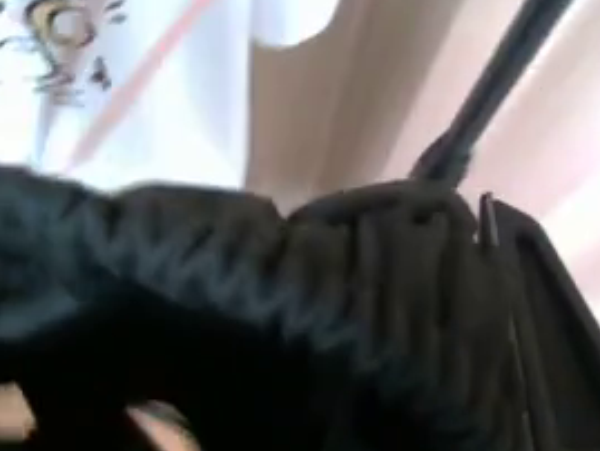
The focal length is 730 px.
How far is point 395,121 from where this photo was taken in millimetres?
886

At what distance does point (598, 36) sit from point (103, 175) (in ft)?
1.703

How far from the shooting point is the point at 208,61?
700mm

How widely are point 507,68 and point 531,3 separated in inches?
1.82

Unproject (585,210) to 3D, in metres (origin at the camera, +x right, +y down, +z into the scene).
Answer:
(0.358, -0.019, 0.871)

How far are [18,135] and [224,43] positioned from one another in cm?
22.7

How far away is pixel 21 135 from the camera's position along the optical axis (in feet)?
2.480

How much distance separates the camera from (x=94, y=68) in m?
0.658

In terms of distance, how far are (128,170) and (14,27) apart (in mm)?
207

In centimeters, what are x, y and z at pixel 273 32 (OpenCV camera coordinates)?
(-1.9, -16.8, 65.6)

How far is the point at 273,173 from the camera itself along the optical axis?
113.2cm

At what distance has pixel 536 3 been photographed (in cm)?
34.6

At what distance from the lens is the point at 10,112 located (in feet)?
2.361

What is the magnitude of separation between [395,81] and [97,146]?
0.332 m

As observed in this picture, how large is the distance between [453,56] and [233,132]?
25.2 cm

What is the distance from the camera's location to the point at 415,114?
85.4cm

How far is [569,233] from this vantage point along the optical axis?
3.030 ft

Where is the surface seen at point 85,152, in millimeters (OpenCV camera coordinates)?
(-210, -72, 783)
